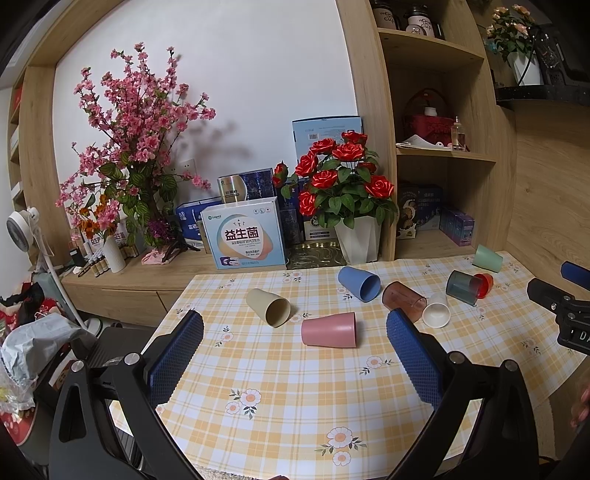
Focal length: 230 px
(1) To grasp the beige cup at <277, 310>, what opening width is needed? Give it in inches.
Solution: 2.5
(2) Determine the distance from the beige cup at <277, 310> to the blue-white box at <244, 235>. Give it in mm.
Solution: 344
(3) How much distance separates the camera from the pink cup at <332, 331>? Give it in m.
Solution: 0.404
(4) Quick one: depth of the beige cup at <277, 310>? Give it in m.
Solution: 0.533
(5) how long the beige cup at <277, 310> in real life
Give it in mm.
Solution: 119
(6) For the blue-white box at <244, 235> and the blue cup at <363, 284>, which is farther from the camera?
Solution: blue-white box
